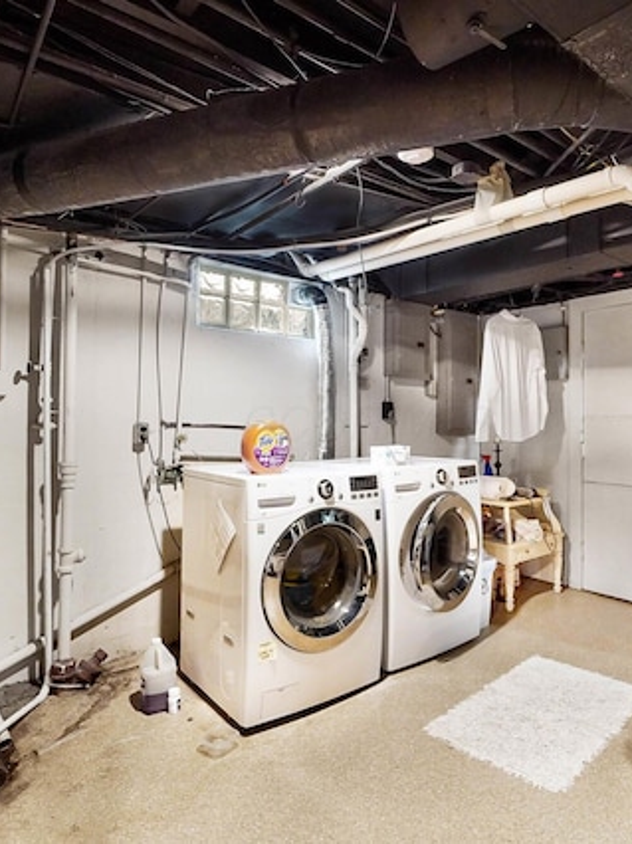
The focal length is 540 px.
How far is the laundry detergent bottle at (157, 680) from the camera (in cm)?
242.4
